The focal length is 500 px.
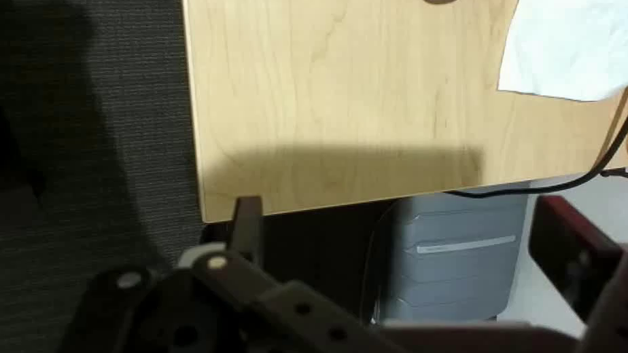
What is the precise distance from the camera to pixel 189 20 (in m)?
0.312

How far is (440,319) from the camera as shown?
3.742 ft

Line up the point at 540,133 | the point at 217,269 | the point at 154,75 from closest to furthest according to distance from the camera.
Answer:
1. the point at 217,269
2. the point at 540,133
3. the point at 154,75

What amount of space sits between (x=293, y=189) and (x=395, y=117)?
0.307 ft

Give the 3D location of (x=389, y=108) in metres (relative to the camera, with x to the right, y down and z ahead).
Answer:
(0.056, -0.051, 0.370)

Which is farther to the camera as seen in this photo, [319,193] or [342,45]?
[319,193]

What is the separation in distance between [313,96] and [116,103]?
2.646ft

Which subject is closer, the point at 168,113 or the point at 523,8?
the point at 523,8

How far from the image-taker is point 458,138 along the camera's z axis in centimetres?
39.6

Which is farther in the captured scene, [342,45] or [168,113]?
[168,113]

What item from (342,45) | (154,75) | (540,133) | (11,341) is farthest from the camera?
(11,341)

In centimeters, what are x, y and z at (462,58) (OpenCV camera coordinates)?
(11.2, -9.0, 37.8)

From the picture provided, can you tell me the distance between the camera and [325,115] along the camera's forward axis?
35.7 cm

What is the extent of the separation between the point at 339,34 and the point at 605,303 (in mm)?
279

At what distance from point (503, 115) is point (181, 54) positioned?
80.2 centimetres

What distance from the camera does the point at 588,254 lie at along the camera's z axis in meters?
0.131

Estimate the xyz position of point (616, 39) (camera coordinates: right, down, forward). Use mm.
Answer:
(248, -113, 412)

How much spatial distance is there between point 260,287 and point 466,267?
108.3 cm

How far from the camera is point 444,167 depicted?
399 mm

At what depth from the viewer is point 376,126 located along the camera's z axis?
37.2 centimetres

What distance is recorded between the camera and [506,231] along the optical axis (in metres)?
1.118

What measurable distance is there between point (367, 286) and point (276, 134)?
2.736ft

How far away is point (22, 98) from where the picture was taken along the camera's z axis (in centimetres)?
97.8
